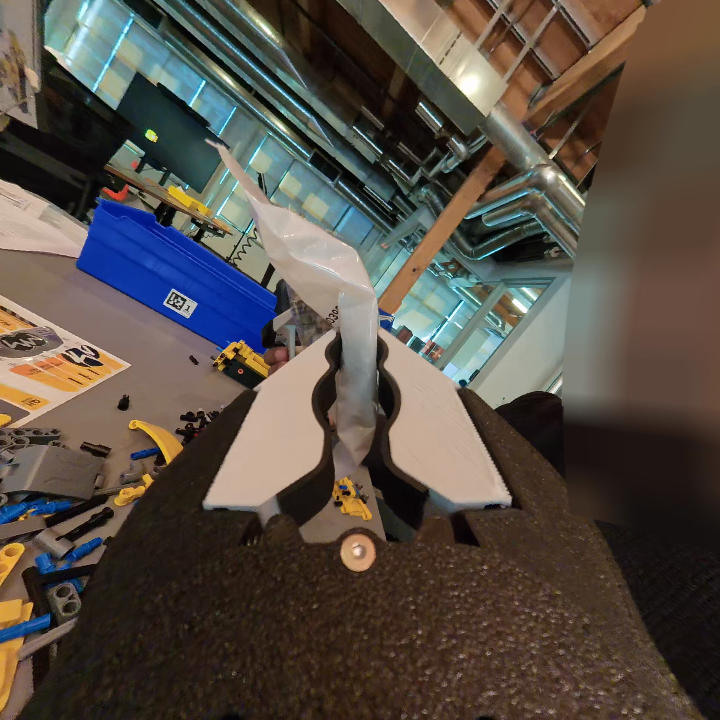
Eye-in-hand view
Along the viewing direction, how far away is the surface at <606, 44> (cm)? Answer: Looks like 198.5 cm.
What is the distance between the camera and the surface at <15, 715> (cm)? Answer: Somewhere near 10.7 cm.
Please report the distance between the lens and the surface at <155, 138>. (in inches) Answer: About 194.1 in.
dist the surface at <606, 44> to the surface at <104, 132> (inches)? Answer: Best guess: 122.5 in.
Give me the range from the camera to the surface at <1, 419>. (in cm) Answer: I'd say 18.2 cm.
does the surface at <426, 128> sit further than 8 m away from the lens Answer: Nope
